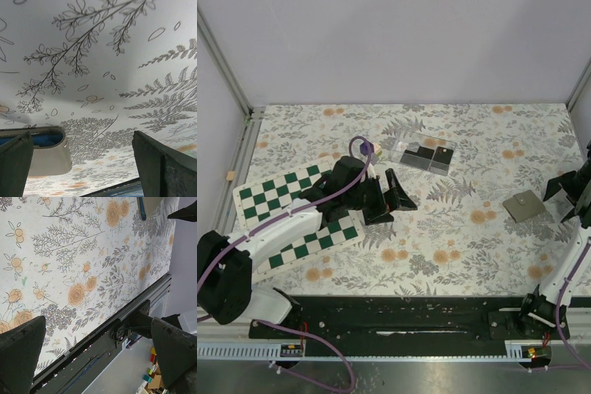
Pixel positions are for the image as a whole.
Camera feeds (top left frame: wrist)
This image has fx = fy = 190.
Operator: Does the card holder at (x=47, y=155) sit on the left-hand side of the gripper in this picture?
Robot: Yes
